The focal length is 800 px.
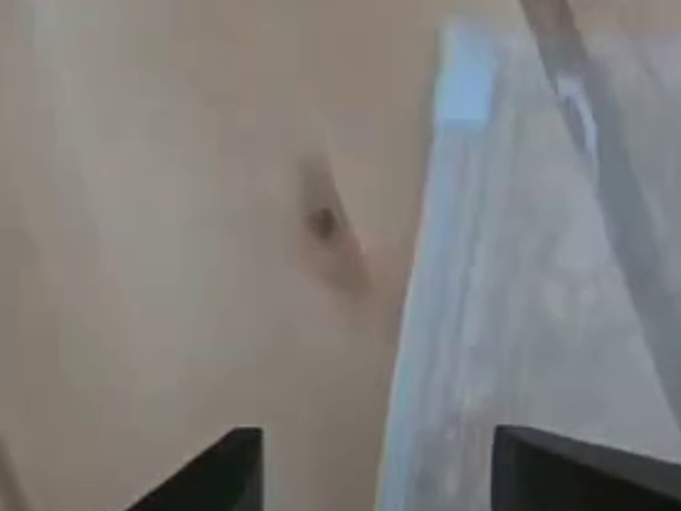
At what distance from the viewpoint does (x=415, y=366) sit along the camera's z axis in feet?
0.481

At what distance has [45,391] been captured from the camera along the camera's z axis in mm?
139

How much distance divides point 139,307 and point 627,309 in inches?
3.58

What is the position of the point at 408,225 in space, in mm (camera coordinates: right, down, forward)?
(12, -5, 152)

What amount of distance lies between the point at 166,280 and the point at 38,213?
0.087ft

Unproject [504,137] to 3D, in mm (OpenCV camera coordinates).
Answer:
(31, -22, 157)

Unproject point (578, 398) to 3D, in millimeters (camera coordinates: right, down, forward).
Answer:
(44, 27, 148)

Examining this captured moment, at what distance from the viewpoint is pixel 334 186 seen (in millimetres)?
152

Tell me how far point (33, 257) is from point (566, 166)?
0.101m

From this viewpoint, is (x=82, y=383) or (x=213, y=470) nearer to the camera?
(x=213, y=470)

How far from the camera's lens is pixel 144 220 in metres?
0.147

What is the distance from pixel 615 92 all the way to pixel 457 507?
8.5 centimetres

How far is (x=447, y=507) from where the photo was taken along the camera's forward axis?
0.142m

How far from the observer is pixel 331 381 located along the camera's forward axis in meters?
0.144

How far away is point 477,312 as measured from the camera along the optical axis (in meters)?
0.150

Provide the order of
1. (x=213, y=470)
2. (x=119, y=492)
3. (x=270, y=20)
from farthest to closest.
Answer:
(x=270, y=20), (x=119, y=492), (x=213, y=470)

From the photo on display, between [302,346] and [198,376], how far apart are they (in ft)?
0.064

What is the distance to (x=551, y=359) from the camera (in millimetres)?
149

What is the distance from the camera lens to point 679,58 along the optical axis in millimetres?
164

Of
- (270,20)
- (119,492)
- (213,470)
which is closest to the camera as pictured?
(213,470)

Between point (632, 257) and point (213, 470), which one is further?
point (632, 257)

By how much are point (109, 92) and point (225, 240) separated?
0.117 feet

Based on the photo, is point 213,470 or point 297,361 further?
point 297,361
